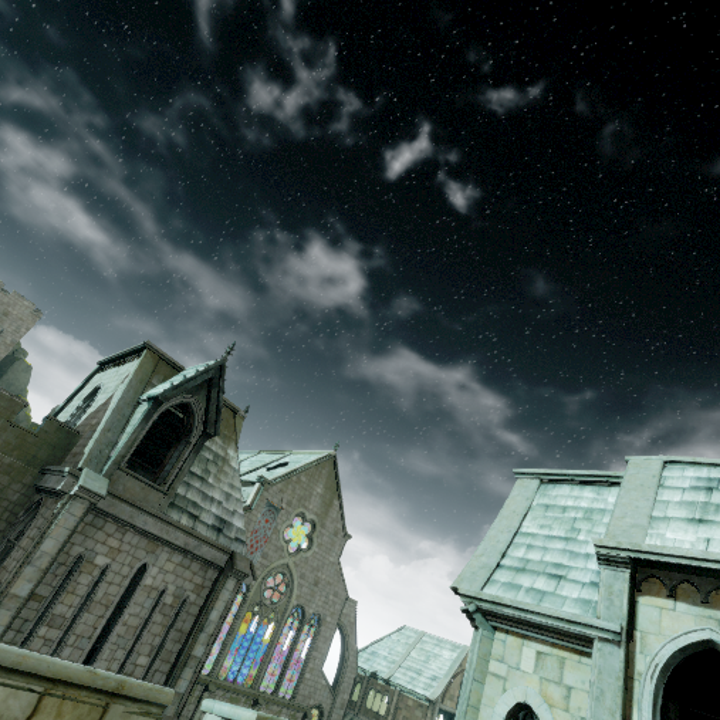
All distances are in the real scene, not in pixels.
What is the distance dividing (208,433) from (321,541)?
89.3 feet

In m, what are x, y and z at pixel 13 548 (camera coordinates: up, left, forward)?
(-6.44, 11.68, 15.18)

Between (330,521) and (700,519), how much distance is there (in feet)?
121

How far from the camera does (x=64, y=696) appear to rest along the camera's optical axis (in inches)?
94.0

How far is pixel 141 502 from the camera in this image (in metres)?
16.2

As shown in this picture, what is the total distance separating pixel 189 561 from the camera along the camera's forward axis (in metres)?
17.3

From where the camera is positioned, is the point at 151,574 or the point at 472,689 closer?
the point at 472,689

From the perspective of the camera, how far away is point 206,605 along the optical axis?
1721 centimetres

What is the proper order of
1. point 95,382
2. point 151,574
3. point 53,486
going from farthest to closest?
point 95,382 → point 151,574 → point 53,486

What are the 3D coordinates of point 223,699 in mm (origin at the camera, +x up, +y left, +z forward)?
(-25269, 10086, 32508)

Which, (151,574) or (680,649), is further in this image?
(151,574)

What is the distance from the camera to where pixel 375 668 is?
4881cm

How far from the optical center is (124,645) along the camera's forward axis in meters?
15.3

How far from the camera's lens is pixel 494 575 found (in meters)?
11.0

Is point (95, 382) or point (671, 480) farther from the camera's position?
point (95, 382)

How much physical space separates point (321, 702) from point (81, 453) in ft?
118

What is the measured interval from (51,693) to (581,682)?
32.3ft

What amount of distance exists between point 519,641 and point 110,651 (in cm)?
1358

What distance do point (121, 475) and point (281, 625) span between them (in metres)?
28.1

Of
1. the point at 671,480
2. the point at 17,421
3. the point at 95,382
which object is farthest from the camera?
the point at 17,421

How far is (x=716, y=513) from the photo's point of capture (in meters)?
9.03

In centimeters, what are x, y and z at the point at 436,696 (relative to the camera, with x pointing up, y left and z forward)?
(-3305, -751, 4260)

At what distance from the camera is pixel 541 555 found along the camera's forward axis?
11.1 meters
